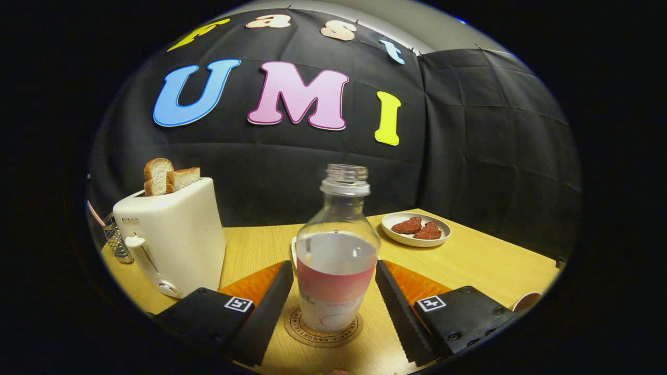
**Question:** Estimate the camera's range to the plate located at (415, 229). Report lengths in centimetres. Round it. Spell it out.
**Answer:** forty-two centimetres

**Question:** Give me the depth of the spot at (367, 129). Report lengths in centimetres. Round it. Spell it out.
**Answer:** sixty-five centimetres

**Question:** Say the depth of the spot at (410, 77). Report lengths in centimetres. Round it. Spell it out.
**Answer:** seventy-five centimetres

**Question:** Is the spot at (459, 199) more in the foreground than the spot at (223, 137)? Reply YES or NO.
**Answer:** NO

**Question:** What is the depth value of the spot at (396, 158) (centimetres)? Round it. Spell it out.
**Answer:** seventy-eight centimetres

